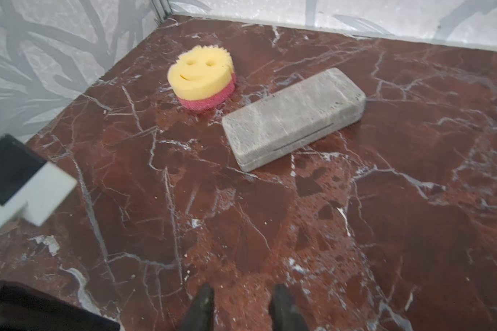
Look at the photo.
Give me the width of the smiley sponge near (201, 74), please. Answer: 9.4 cm.
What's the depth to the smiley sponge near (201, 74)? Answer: 35.8 cm.
